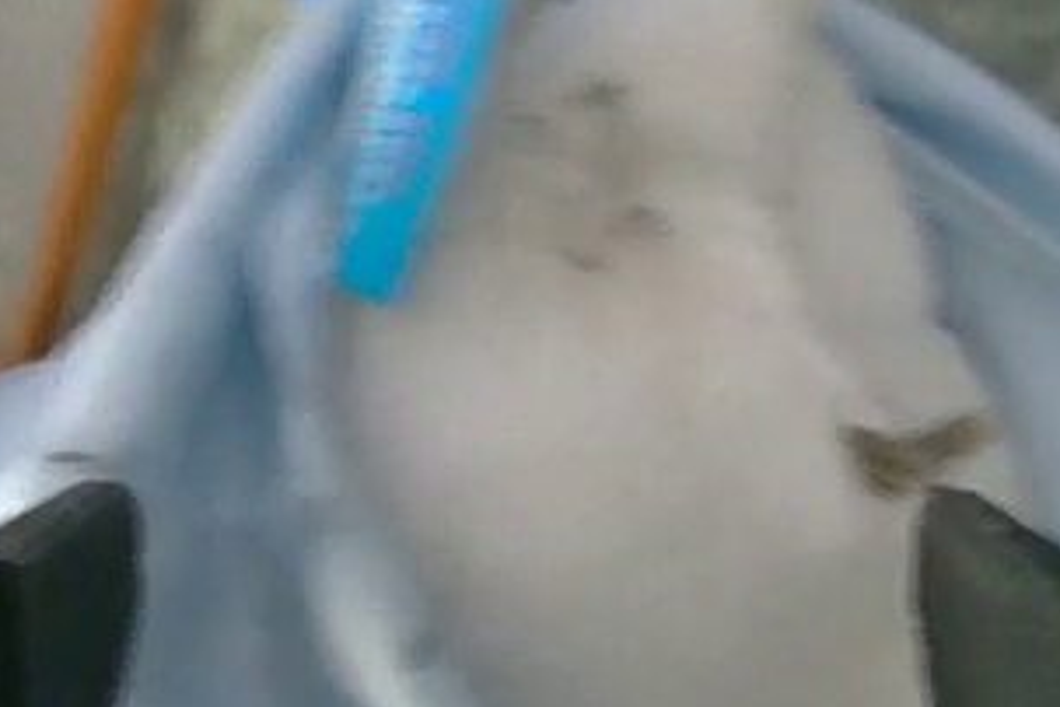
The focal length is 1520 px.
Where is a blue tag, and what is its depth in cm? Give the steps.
Location: (428, 68)
Edges: (366, 62), (479, 83)
Span in the image = sqrt((479 - 366)^2 + (83 - 62)^2) = 115 px
True span ≈ 1.3 cm
Distance = focal length * true span / span in the image = 1520 * 1.3 / 115 = 17.2 cm
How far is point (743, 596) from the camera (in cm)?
15.6
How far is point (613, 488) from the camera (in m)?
0.157
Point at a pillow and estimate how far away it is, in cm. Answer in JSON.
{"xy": [683, 474], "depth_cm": 15.8}
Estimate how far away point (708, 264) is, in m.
0.165
